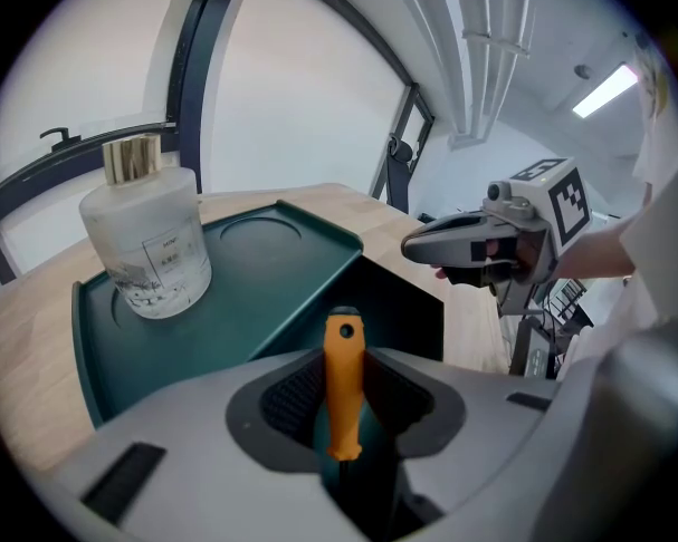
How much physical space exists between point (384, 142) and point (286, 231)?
66.14 inches

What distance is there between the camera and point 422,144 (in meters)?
1.76

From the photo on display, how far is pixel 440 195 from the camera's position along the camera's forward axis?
2.21 metres

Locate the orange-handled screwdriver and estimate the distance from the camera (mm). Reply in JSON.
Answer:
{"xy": [343, 374], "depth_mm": 103}

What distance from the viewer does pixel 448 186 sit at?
2.10 m

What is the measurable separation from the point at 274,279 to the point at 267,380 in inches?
2.76

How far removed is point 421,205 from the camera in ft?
7.65

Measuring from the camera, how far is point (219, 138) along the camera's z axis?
0.48m

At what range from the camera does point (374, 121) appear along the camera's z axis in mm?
1031

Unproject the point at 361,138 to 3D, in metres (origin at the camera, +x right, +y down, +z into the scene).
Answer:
(0.169, -0.999, 1.069)

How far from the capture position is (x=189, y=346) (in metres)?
0.07

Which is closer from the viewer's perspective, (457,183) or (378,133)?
(378,133)

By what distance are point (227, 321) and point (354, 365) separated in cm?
8.3

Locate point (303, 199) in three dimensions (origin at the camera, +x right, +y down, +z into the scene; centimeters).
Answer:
(-10.4, -21.0, 46.3)

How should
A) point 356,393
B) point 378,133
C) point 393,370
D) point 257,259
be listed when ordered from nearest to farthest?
point 393,370 < point 356,393 < point 257,259 < point 378,133

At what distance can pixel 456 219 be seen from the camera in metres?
0.16

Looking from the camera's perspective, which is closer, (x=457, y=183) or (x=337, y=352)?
(x=337, y=352)

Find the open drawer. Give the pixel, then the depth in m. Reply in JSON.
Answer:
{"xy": [398, 310], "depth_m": 0.190}

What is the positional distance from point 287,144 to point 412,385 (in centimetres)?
100.5
